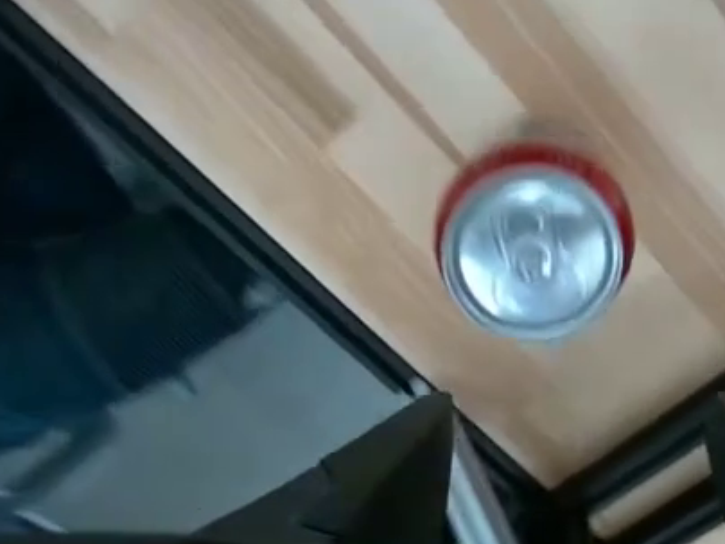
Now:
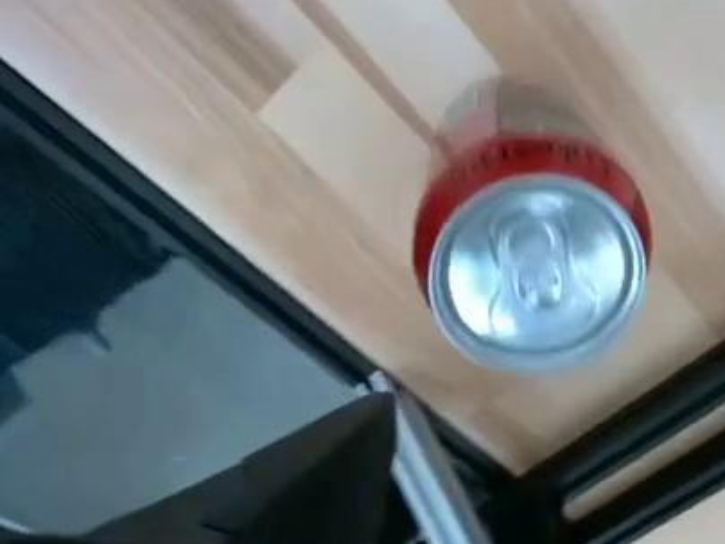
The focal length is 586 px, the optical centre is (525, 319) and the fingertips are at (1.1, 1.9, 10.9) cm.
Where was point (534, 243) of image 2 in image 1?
[526, 227]
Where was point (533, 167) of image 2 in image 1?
[522, 160]
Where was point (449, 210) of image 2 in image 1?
[455, 202]
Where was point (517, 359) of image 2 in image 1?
[520, 332]
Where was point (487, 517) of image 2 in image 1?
[519, 529]
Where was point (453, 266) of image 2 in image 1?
[463, 251]
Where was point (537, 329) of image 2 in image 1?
[534, 304]
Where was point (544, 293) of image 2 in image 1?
[537, 271]
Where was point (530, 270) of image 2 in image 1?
[525, 251]
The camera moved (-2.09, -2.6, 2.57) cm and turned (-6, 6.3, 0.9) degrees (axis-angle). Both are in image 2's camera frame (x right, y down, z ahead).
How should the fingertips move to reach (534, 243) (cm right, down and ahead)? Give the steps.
In image 1: (526, 227)
Lens distortion: small
With the camera's turn undone = (526, 227) rotated by (6, -6.3, -0.9) degrees = (459, 163)
Shift in y = 163 - 243 = -80 px
Pixels from centre = 163 - 319 = -156 px
Depth = (focal length * move down - pixels from centre * move ahead) / shift = (586 * (-2.6) - (-156) * 2.57) / (-80) = (-1523.6 - (-400.92)) / (-80) = -1122.68 / (-80) = 14.0 cm
Right of the camera = (x - centre x) * depth / focal length = (534 - 525) * 14.0 / 586 = 0.2 cm
Down from the camera = (y - centre y) * depth / focal length = (243 - 319) * 14.0 / 586 = -1.8 cm
From the fingertips = (right, down, depth) - fingertips = (0.2, -1.8, 14.0) - (1.1, 1.9, 10.9) = (-0.9, -3.7, 3.1) cm
Between the fingers? no
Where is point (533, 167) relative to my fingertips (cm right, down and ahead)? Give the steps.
In image 1: (522, 160)
Lens distortion: small
With the camera's turn undone = (522, 160) rotated by (6, -6.3, -0.9) degrees = (453, 91)
Shift in x = 453 - 533 = -80 px
Pixels from centre = 453 - 525 = -72 px
Depth = (focal length * move right - pixels from centre * move ahead) / shift = (586 * (-2.09) - (-72) * 2.57) / (-80) = (-1224.74 - (-185.04)) / (-80) = -1039.7 / (-80) = 13.0 cm
Right of the camera = (x - centre x) * depth / focal length = (533 - 525) * 13.0 / 586 = 0.2 cm
Down from the camera = (y - centre y) * depth / focal length = (167 - 319) * 13.0 / 586 = -3.4 cm
From the fingertips = (right, down, depth) - fingertips = (0.2, -3.4, 13.0) - (1.1, 1.9, 10.9) = (-0.9, -5.3, 2.1) cm
Between the fingers? no
